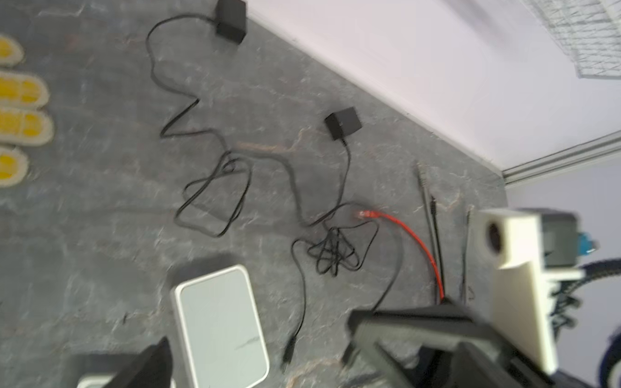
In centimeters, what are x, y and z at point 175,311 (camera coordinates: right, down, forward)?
(-12.2, 9.8, 27.9)

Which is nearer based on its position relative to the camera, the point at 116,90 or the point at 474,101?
the point at 116,90

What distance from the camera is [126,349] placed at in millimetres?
262

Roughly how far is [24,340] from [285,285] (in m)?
0.229

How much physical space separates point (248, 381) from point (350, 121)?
34.2 centimetres

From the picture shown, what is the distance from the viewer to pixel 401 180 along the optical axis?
21.60 inches

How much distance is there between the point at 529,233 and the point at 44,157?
0.368 m

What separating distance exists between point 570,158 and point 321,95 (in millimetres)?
652

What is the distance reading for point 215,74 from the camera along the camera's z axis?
0.383 metres

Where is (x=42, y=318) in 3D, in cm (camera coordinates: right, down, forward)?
(-20.6, 8.9, 23.5)

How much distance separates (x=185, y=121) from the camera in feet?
1.128

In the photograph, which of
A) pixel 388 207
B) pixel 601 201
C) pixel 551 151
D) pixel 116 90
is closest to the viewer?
pixel 116 90

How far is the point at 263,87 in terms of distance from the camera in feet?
1.385

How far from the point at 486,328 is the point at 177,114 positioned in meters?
0.336

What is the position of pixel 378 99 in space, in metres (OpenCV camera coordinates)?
(0.126, -0.165, 0.575)

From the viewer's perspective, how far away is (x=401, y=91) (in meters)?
0.598

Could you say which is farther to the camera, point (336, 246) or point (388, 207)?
point (388, 207)

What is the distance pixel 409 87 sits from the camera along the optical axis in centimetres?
59.4

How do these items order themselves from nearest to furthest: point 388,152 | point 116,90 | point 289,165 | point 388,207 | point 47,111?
point 47,111, point 116,90, point 289,165, point 388,207, point 388,152

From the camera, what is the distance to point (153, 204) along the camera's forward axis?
303mm

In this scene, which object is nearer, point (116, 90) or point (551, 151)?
point (116, 90)

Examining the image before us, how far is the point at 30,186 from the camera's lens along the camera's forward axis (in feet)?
0.823

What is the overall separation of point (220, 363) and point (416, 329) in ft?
0.603
